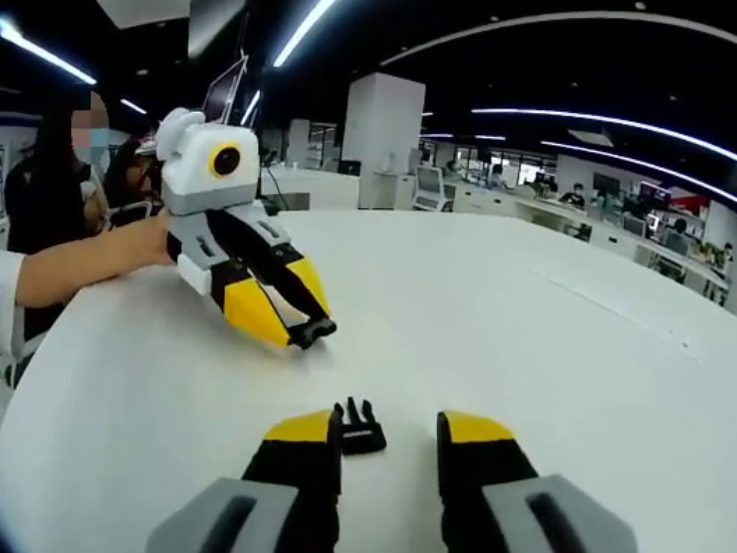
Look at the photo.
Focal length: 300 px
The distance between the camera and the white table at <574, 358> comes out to 18 cm.
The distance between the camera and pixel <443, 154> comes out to 558 cm.
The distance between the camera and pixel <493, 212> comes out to 270 cm.
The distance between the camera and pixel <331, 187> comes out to 205 cm.
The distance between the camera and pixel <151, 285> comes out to 25 cm.
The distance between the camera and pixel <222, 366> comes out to 16 cm.
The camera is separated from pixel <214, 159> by 19 cm.
